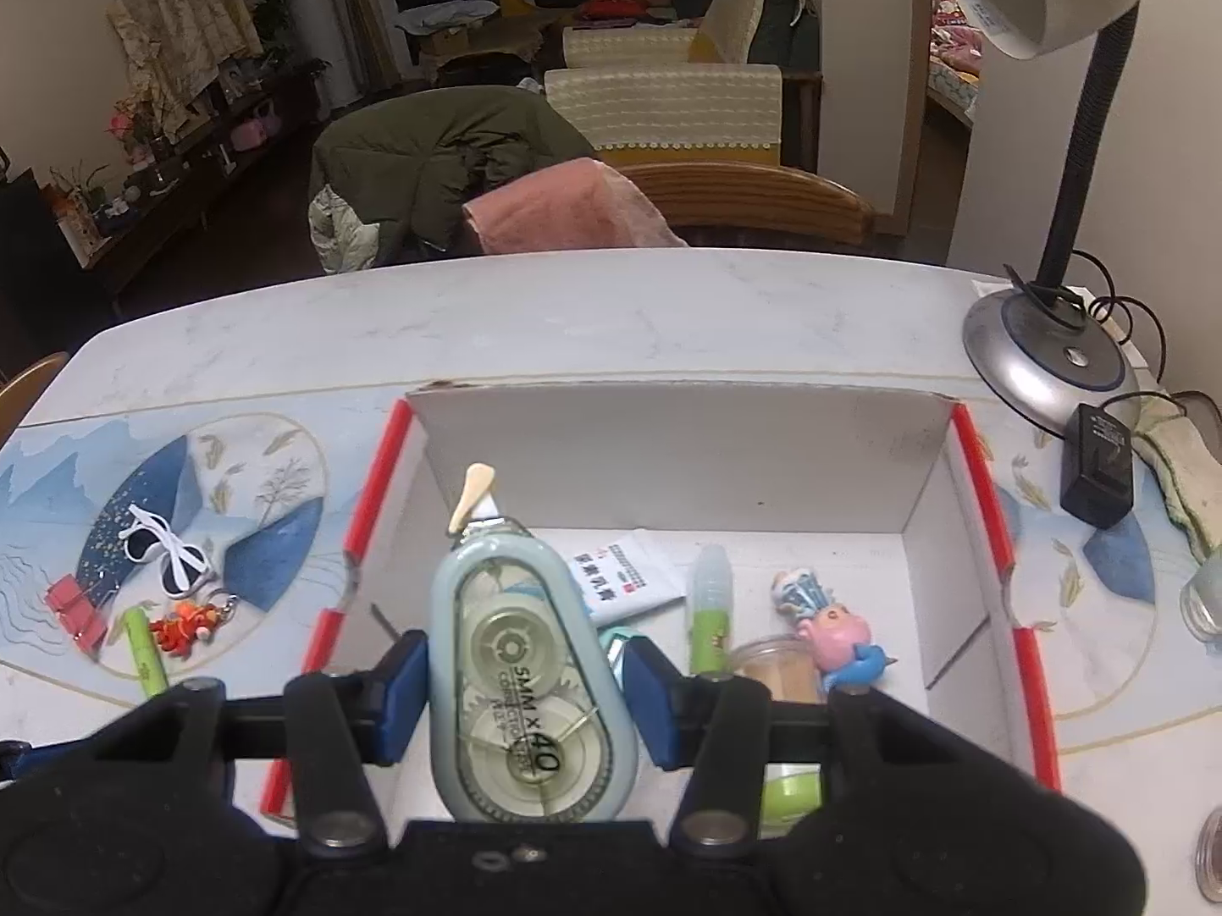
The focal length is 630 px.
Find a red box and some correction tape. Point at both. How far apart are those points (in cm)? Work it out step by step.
Red box: at (986, 515), depth ≈ 22.0 cm
Correction tape: at (531, 667), depth ≈ 13.6 cm
Gap across the image ≈ 19.8 cm
Depth gap = 22.0 - 13.6 = 8.4 cm
Total distance = √(gap across the image² + depth gap²) = √(19.8² + 8.4²) = 21.5 cm
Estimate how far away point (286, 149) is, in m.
3.548
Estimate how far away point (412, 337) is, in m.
0.535
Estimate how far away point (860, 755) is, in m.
0.069
